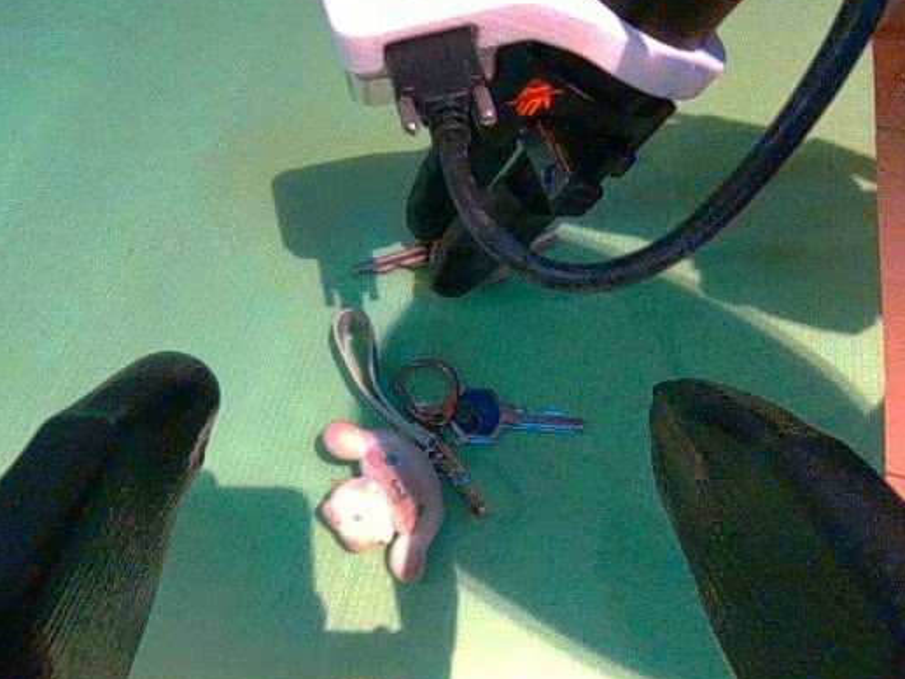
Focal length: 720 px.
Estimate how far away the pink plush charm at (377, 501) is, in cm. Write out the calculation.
Actual span ≈ 3.7 cm
Edges: (323, 499), (444, 505)
Span in pixels = sqrt((444 - 323)^2 + (505 - 499)^2) = 121 px
Depth = focal length * actual span / span in pixels = 720 * 3.7 / 121 = 22.0 cm
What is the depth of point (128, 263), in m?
0.29
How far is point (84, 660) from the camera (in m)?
0.07
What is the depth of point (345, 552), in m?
0.23
